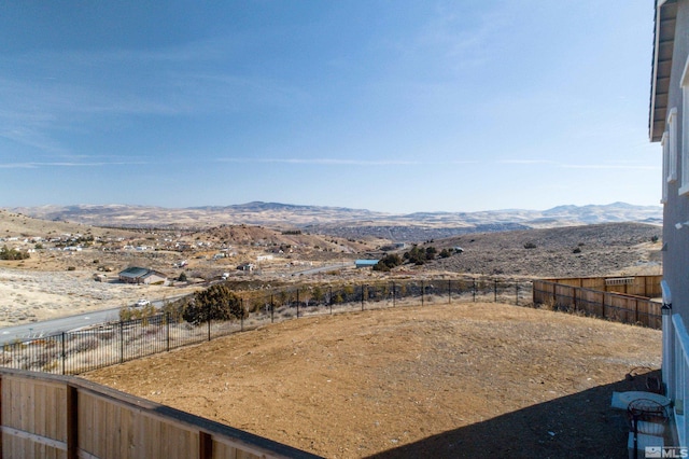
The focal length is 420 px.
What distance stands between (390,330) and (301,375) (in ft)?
20.9

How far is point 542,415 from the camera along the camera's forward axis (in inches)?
377

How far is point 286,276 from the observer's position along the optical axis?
182 ft

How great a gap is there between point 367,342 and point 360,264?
4831 centimetres

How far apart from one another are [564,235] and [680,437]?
77.4 metres

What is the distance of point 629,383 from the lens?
447 inches

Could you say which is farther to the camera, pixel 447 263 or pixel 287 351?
pixel 447 263

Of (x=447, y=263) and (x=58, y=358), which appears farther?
(x=447, y=263)

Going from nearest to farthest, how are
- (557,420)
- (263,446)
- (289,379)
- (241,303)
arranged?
1. (263,446)
2. (557,420)
3. (289,379)
4. (241,303)

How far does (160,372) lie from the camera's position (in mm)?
14562

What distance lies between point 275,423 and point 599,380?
29.6 ft

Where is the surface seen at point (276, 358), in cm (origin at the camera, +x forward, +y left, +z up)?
(1517, 249, -469)

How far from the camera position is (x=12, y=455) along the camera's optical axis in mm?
4934

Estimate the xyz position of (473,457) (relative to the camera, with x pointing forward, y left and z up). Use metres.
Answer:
(7.82, -2.42, -4.28)

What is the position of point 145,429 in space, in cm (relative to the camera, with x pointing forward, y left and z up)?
(390, 186, -187)

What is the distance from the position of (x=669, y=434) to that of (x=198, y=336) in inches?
732

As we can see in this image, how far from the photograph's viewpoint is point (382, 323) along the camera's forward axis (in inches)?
790

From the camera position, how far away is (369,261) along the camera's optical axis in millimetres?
69375

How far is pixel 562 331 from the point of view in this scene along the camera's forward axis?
56.8ft

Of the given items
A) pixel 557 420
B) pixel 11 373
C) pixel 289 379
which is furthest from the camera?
pixel 289 379

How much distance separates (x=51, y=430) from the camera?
4.63 meters

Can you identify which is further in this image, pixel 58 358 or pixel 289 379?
pixel 58 358

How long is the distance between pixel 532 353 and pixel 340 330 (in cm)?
821
